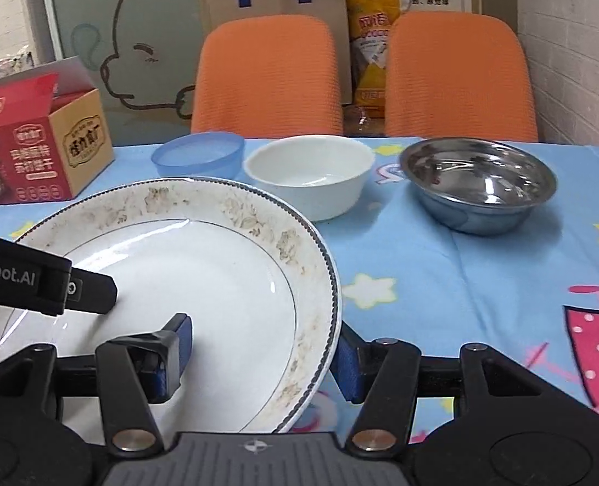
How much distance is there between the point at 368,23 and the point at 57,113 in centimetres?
102.7

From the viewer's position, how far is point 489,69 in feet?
2.679

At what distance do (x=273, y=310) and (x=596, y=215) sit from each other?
0.354 m

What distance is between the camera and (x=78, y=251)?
0.574ft

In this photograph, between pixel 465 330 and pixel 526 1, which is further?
pixel 526 1

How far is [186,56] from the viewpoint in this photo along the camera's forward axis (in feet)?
4.534

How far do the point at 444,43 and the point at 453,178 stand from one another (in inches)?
24.85

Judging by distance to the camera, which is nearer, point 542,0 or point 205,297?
point 205,297

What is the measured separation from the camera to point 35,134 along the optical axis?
1.256ft

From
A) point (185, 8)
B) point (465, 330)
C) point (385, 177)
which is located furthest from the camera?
point (185, 8)

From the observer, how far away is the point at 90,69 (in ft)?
4.745

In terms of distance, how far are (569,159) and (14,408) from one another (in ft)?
1.832

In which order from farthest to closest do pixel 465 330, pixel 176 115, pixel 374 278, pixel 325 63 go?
pixel 176 115 > pixel 325 63 > pixel 374 278 > pixel 465 330

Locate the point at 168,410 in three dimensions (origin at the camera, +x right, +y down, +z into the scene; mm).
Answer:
(-43, 58, 126)

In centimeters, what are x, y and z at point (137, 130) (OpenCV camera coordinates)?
(-67.5, -47.3, 158.2)

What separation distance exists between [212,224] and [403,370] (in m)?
0.122

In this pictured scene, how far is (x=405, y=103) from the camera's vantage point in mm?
864

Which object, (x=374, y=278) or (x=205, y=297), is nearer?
(x=205, y=297)

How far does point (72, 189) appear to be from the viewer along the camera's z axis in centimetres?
42.9

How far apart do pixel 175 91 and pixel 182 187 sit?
146.5cm

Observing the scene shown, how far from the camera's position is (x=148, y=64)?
4.639 feet

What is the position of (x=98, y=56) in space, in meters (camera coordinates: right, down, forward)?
(-0.814, -0.766, 1.410)

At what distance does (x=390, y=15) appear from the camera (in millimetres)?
1124
